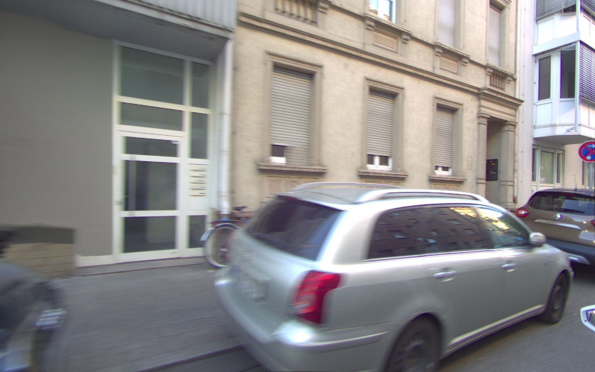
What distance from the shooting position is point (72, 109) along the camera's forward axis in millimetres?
4380

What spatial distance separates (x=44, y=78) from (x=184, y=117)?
1953mm

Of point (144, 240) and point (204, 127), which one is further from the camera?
point (144, 240)

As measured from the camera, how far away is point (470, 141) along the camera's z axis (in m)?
9.32

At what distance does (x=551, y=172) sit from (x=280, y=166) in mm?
12329

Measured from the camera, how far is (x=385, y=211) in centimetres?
228

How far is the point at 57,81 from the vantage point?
433 cm

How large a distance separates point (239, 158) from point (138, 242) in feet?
11.5

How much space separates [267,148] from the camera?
19.4 feet

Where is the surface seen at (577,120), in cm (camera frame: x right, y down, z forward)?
(958, -225, 1054)

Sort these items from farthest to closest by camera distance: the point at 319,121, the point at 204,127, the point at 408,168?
the point at 408,168 > the point at 319,121 > the point at 204,127

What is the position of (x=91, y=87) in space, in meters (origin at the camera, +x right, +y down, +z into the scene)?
(-3.28, -1.51, 4.79)

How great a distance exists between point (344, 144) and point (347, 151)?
165mm

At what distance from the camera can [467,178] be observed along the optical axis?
924cm

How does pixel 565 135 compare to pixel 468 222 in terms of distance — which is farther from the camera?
pixel 565 135

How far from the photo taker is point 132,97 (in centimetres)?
501

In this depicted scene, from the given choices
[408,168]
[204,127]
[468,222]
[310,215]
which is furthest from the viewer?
[408,168]

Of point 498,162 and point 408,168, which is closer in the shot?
point 408,168

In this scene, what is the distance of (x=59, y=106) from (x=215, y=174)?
238 centimetres

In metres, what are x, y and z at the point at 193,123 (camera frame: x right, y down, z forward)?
(-2.07, -1.22, 5.97)

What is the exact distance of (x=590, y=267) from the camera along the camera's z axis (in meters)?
6.33

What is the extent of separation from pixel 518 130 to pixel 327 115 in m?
8.26

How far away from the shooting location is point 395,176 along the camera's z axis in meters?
7.63
